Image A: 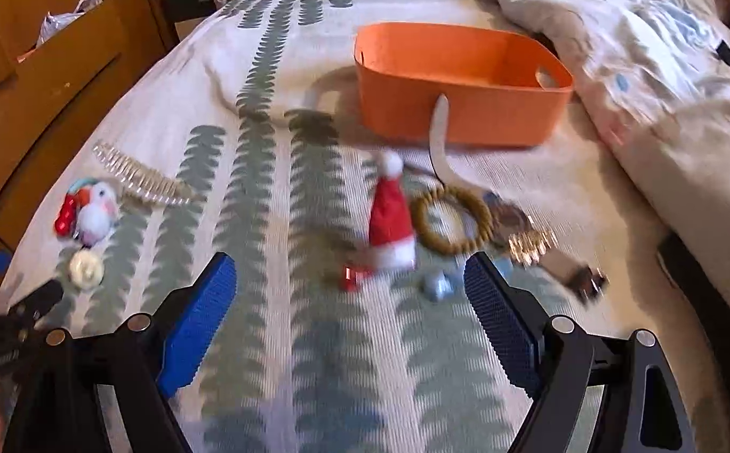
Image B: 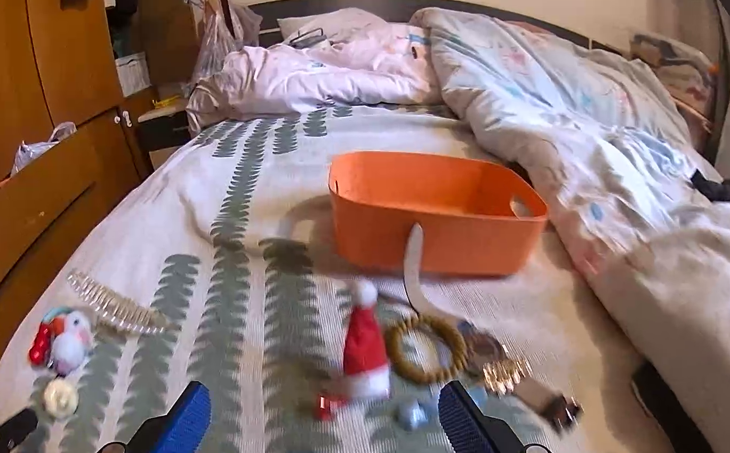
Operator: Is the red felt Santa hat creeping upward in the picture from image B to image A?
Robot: Yes
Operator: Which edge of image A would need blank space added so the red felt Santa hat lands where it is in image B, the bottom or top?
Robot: Top
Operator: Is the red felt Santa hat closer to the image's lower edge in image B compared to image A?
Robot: Yes
